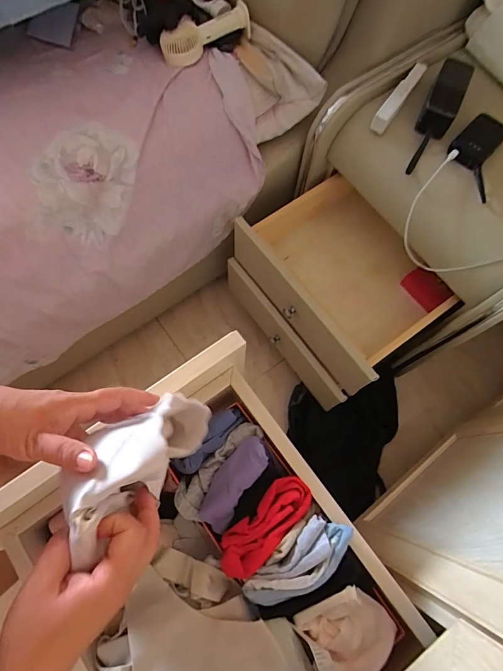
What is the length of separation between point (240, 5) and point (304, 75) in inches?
6.83

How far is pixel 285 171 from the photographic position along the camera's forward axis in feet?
2.661

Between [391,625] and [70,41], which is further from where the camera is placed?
[70,41]

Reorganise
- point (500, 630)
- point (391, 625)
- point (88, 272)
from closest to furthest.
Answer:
point (500, 630) → point (391, 625) → point (88, 272)

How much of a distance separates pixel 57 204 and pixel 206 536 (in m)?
0.594

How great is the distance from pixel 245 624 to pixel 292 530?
0.113 meters

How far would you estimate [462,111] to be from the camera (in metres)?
0.665

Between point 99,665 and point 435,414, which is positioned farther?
point 435,414

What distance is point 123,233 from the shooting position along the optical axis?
69.5 cm

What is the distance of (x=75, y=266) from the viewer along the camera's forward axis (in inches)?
26.97

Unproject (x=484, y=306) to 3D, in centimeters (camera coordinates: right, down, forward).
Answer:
(38.8, -4.5, 63.7)

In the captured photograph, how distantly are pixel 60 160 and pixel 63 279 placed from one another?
199 millimetres

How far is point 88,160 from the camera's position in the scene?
648 millimetres

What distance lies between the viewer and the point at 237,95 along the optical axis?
28.12 inches

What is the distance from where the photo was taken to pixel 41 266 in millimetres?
659

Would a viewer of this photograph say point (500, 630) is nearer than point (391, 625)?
Yes

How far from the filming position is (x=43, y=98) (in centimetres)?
71.4

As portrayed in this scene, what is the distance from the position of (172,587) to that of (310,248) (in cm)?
68.9

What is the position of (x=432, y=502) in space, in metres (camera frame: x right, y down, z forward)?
(0.319, 0.297, 0.643)

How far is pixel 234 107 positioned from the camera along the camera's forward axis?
71.8cm

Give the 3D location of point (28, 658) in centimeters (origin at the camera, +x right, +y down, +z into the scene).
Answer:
(-14.6, 21.2, 22.0)

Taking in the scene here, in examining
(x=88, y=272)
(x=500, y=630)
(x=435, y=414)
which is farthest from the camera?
(x=435, y=414)

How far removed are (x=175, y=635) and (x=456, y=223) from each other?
2.408ft
